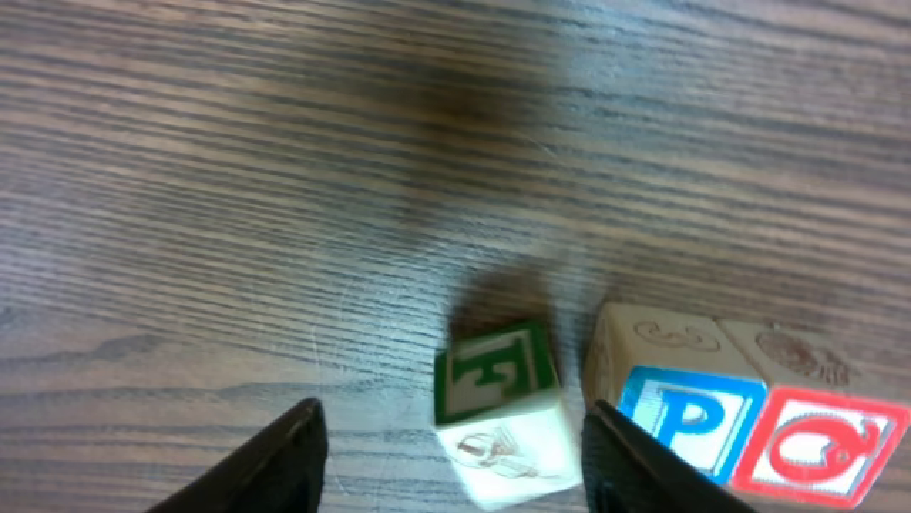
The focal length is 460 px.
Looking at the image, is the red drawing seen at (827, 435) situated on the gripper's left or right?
Right.

